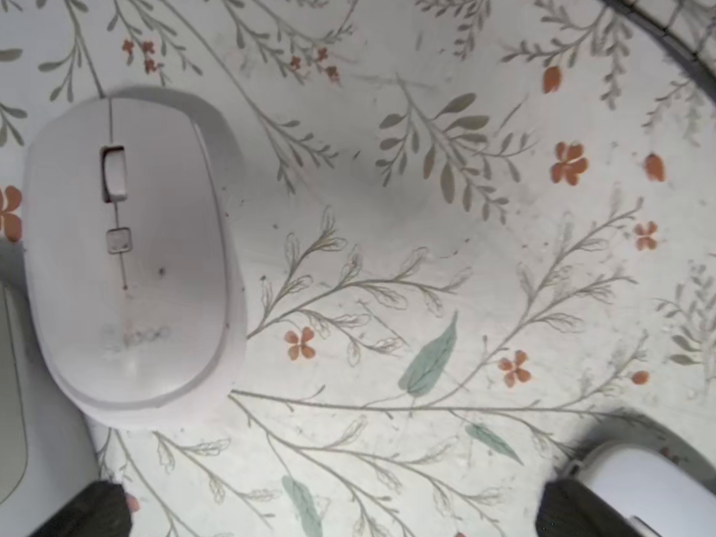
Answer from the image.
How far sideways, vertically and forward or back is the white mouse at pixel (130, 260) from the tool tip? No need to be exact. 6 cm left, 2 cm up and 6 cm forward, relative to the hand.
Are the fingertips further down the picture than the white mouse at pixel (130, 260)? Yes.
